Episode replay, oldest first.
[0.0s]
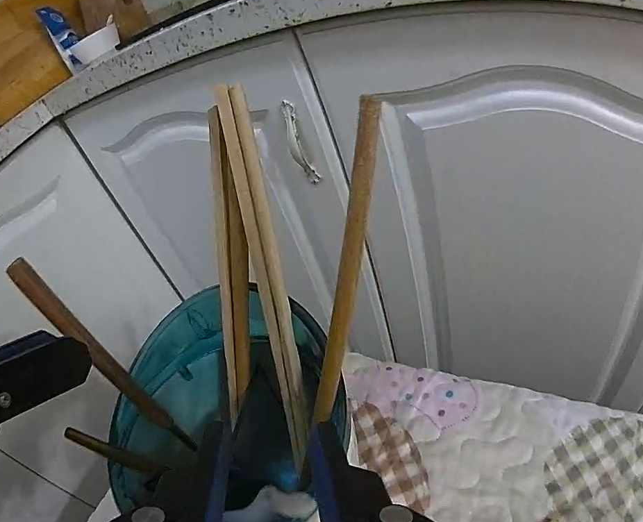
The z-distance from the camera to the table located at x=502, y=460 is 23.2 centimeters.
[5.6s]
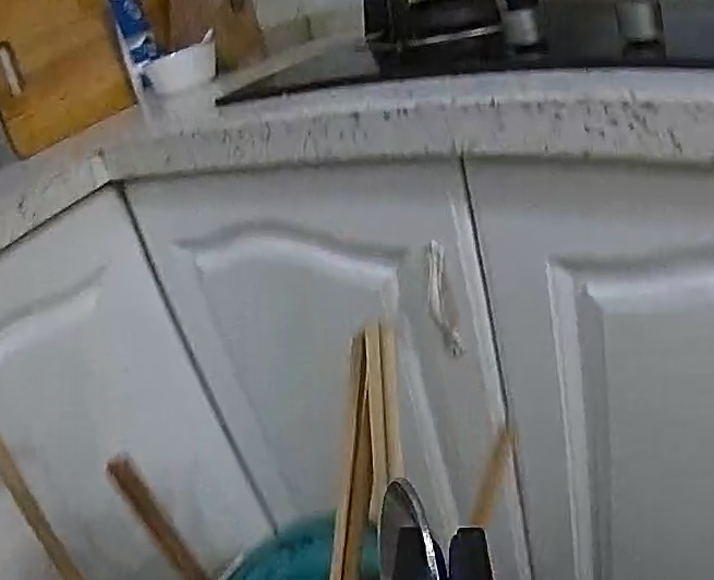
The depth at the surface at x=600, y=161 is 42.7 centimeters.
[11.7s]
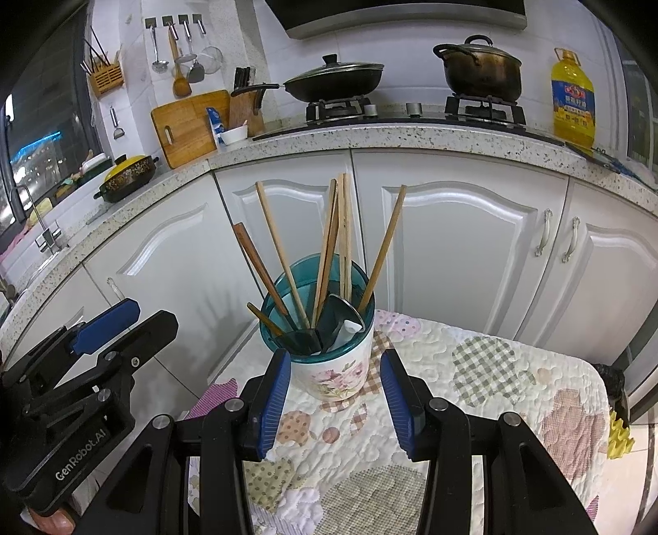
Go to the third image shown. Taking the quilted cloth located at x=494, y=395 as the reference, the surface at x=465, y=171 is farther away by 12.5 centimeters.
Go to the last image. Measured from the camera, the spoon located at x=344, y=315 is 20.3 centimeters away.
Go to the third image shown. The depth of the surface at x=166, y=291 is 61.0 centimeters.
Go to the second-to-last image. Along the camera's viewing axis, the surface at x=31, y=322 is 68.7 centimeters out.
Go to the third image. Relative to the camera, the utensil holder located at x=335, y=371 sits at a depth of 23.3 centimeters.
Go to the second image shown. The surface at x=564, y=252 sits 48.2 centimeters from the camera.
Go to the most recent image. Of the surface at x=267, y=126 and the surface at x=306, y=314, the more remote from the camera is the surface at x=267, y=126.
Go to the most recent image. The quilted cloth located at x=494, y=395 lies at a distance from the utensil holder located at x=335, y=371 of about 20.9 centimeters.
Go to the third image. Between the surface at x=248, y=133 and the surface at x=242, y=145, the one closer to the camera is the surface at x=242, y=145.
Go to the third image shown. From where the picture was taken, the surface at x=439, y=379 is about 29.1 centimeters away.
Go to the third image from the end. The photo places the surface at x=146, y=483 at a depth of 17.3 centimeters.
